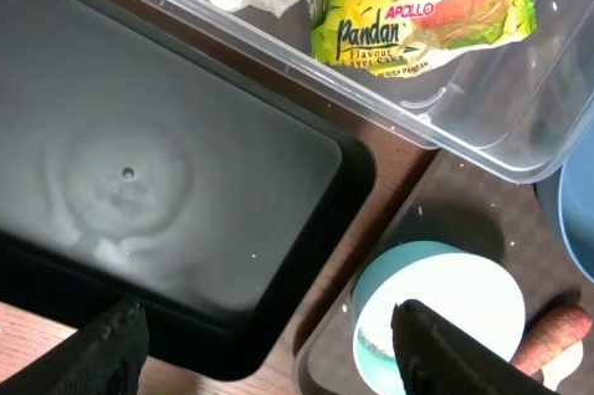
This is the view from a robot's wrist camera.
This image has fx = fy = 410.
**How far must the fingertips go to be at the yellow-green wrapper near <426, 16>? Tell me briefly.**
22.3 centimetres.

